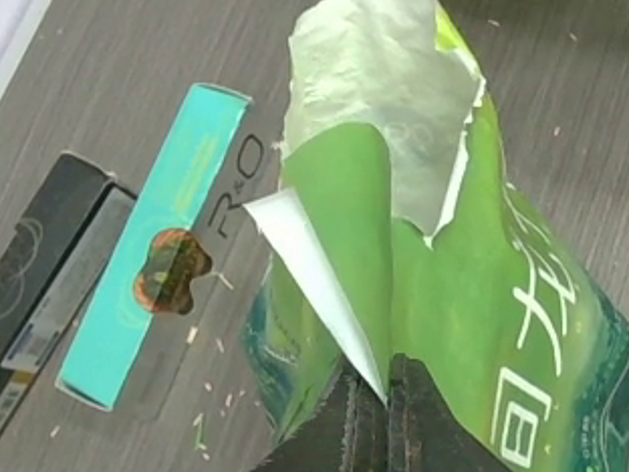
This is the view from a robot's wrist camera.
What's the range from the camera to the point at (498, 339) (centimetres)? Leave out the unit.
20.4

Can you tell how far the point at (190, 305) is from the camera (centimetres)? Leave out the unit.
46.4

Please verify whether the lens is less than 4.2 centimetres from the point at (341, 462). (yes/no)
No

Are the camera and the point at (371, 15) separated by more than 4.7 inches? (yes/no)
Yes

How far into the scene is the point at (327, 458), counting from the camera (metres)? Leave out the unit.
0.093

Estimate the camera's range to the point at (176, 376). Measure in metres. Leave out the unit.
0.469

